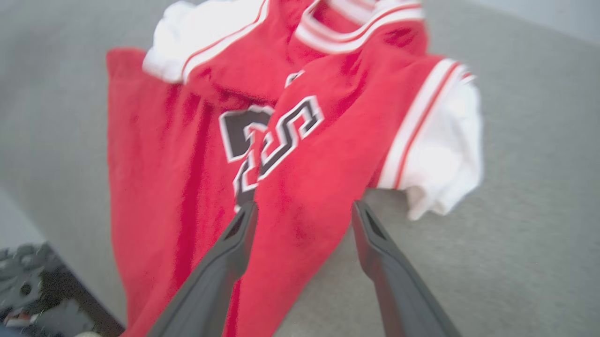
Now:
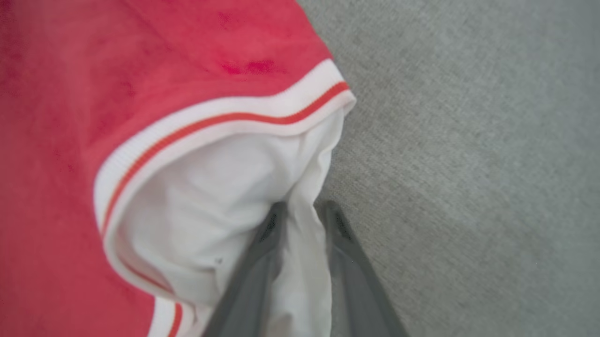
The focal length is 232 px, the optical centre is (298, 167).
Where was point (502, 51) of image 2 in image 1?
[477, 26]
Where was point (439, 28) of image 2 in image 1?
[441, 21]
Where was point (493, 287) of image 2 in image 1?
[514, 118]
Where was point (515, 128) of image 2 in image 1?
[496, 52]
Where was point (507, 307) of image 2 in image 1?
[530, 130]
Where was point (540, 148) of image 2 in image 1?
[516, 60]
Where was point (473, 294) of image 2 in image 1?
[502, 120]
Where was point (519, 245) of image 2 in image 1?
[522, 100]
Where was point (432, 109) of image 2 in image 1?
[448, 46]
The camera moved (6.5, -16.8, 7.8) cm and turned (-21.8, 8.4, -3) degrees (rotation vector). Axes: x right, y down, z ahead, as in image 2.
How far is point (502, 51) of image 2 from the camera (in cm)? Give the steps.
Match in image 1: (477, 26)
Lens distortion: too large to triangulate
Depth by eye ≈ 11.9 cm
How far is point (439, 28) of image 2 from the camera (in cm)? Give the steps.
Match in image 1: (441, 21)
Lens distortion: small
Corrected for the turn = (441, 21) rotated by (21.8, -8.4, 3) degrees = (454, -113)
Parallax in y = -113 − 28 = -141 px
Pixels from centre = -113 − 167 = -280 px
Depth = (focal length × move down − pixels from centre × move ahead) / parallax = (232 × (-16.8) − (-280) × 7.8) / (-141) = (-3897.6 − (-2184)) / (-141) = -1713.6 / (-141) = 12.2 cm
